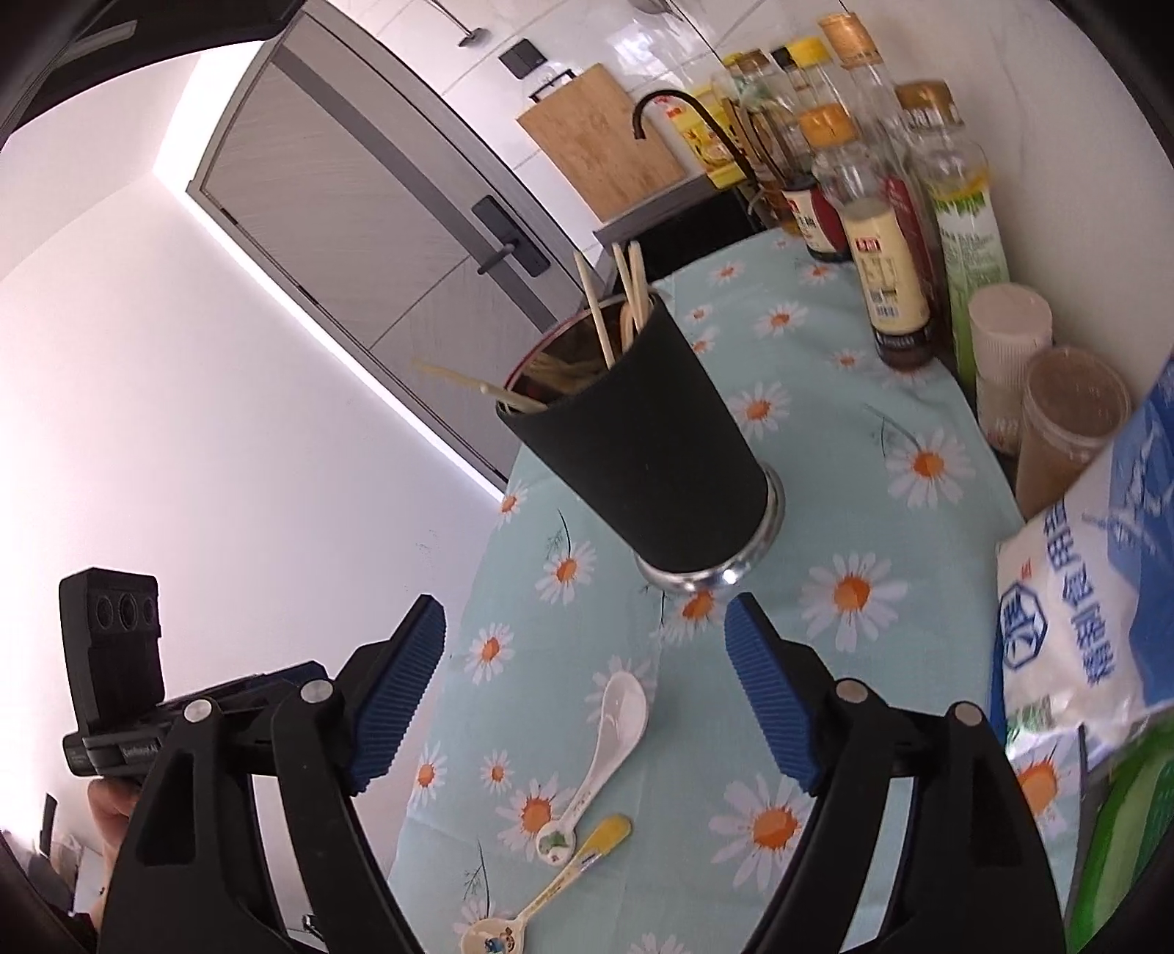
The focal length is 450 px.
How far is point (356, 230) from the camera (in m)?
1.121
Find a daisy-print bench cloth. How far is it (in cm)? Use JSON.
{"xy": [878, 571], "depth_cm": 21.1}
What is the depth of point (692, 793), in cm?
19.9
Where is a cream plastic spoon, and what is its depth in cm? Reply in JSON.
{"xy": [625, 704], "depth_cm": 24.0}
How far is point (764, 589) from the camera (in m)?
0.255
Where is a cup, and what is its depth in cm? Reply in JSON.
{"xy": [650, 445], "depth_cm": 21.6}
